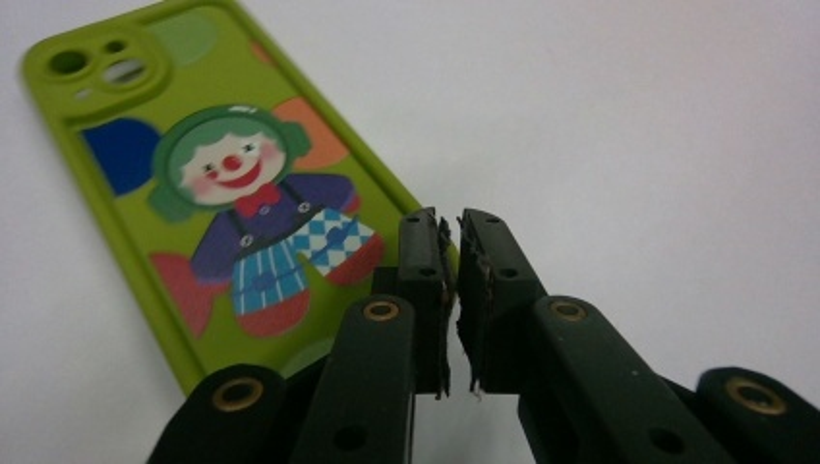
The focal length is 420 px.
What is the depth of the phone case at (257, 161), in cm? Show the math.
Real size ≈ 7.5 cm
Opposite edges: (107, 238), (341, 118)
Size in the image = √((341 - 107)² + (238 - 118)²) = 263 px
Distance = focal length · real size / size in the image = 420 · 7.5 / 263 = 12.0 cm
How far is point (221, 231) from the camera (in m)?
0.115
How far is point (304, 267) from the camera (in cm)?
11.2
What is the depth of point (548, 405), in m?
0.068
